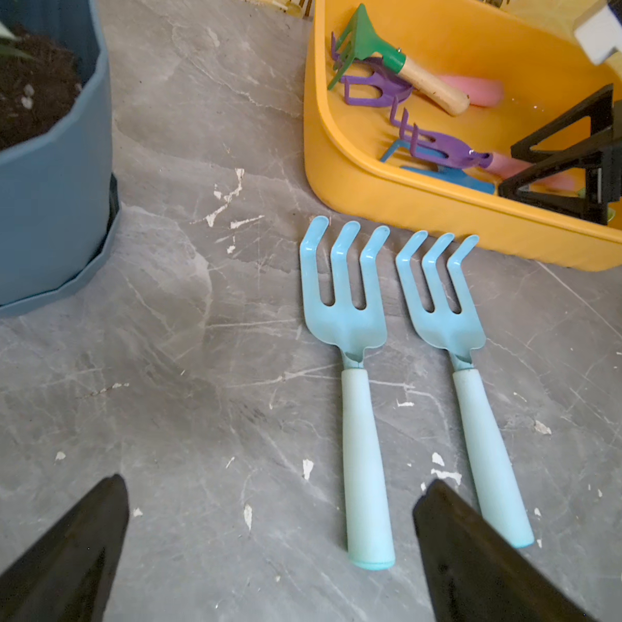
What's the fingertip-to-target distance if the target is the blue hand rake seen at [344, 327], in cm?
16.8

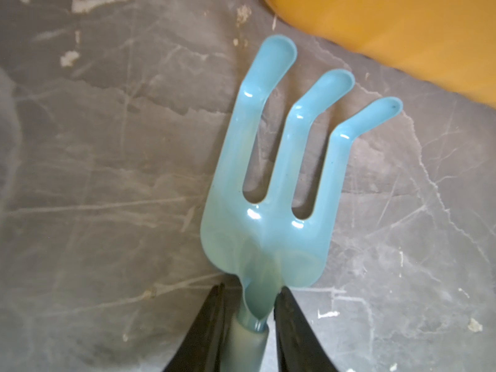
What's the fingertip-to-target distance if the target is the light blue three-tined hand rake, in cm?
2.3

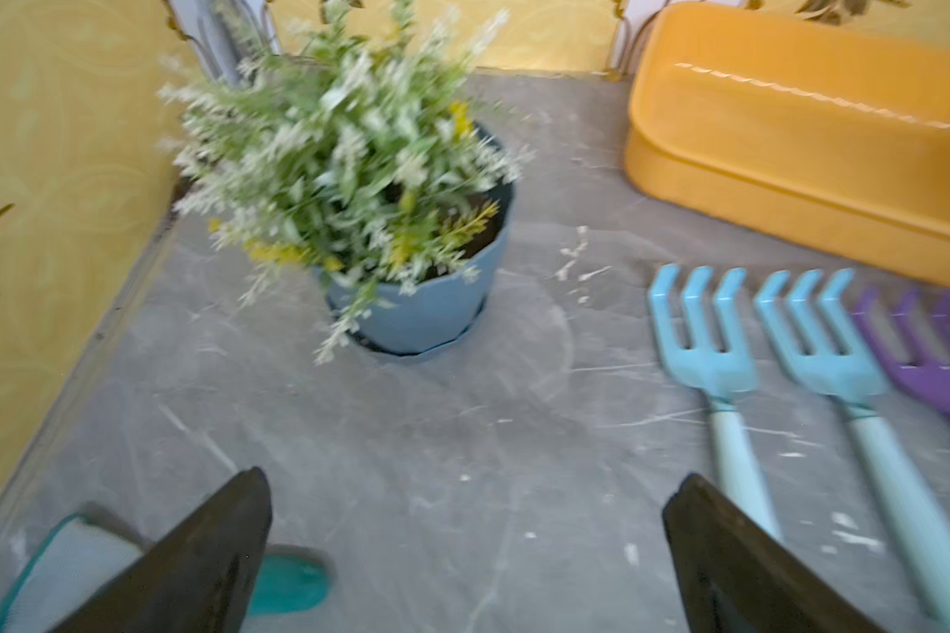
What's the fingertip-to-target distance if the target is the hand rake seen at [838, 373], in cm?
34.2

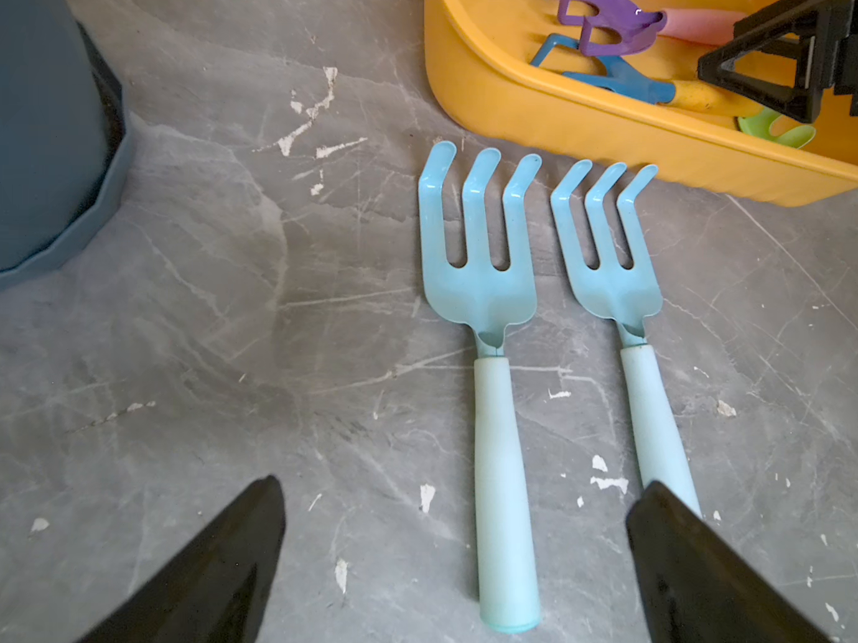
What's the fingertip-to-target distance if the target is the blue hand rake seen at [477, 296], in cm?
12.9

